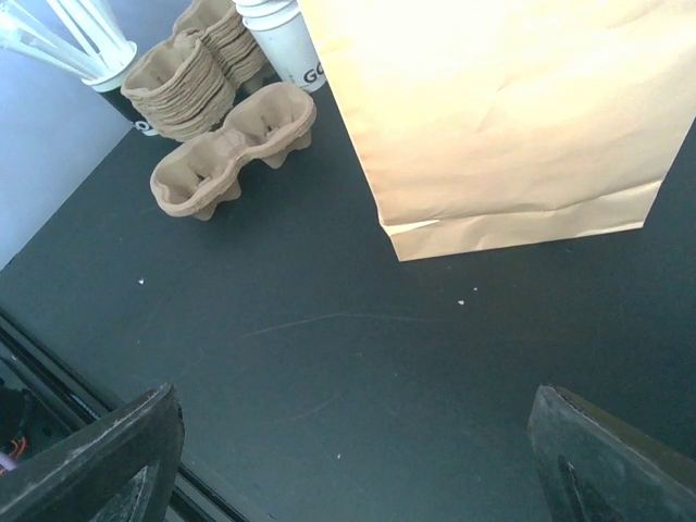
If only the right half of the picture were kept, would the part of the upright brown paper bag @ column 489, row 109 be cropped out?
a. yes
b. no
b

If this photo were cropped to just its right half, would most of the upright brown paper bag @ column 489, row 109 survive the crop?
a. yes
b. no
a

